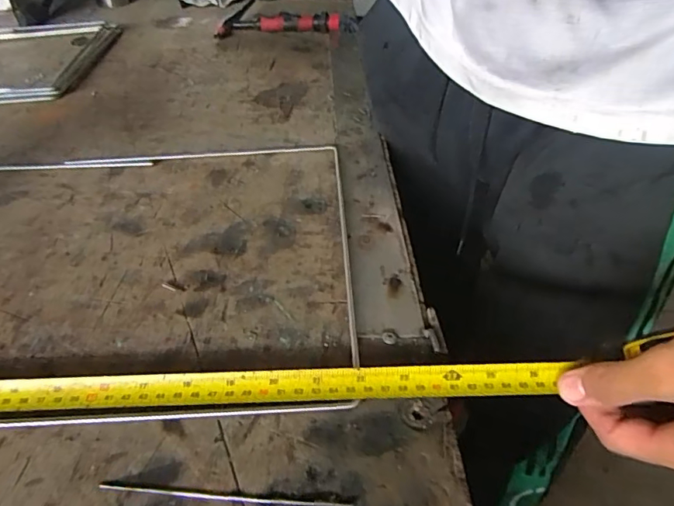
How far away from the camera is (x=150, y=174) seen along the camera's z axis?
18.77 inches

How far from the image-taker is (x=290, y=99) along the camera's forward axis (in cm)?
61.0

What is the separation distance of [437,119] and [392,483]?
0.339 metres

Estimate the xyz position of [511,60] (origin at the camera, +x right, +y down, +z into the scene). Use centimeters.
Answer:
(13.3, -14.7, 37.3)

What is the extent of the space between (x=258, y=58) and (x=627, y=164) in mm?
547

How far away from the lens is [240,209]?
16.87 inches

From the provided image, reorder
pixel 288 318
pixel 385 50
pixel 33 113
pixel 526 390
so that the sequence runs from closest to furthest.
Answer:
1. pixel 526 390
2. pixel 288 318
3. pixel 385 50
4. pixel 33 113

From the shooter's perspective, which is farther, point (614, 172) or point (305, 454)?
point (614, 172)

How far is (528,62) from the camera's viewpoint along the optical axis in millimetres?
366

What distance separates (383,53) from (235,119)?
0.188 m

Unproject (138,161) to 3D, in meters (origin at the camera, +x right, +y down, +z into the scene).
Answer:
(-0.205, -0.095, 0.490)

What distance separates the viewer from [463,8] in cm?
38.9

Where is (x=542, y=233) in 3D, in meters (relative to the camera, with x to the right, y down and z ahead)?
(0.174, -0.017, 0.421)

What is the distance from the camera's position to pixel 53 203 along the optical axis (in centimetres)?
43.9

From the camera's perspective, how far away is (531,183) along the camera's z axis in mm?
418

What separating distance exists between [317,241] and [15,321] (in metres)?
0.225

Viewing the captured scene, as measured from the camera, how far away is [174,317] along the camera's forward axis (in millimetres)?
333

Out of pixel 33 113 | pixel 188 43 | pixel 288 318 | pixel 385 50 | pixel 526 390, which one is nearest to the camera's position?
pixel 526 390

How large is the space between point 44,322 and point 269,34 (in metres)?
0.637

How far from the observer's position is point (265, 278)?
362 mm

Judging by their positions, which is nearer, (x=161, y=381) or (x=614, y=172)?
(x=161, y=381)

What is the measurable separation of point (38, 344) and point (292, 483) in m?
0.194

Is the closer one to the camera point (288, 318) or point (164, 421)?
point (164, 421)
